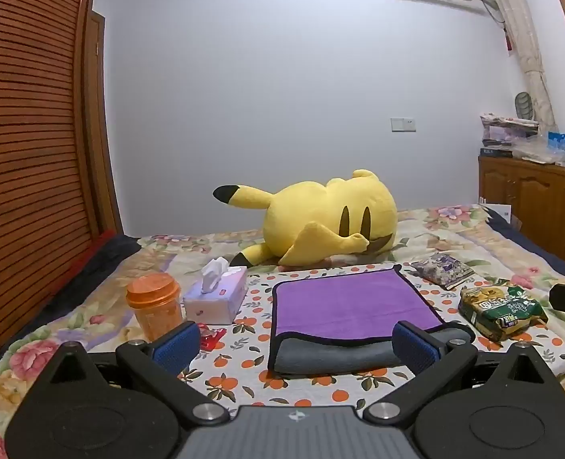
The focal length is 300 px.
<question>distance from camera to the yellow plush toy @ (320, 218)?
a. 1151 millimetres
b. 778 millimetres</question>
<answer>b</answer>
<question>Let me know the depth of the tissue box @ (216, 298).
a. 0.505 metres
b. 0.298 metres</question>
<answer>a</answer>
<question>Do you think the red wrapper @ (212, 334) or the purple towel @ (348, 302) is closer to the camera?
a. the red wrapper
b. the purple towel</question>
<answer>a</answer>
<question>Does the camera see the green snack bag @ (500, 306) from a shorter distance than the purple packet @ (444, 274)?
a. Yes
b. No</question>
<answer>a</answer>
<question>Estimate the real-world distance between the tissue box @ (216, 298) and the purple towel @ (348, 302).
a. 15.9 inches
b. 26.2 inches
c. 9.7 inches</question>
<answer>c</answer>
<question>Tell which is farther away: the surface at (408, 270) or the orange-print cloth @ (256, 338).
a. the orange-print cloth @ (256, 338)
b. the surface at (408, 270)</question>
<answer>b</answer>
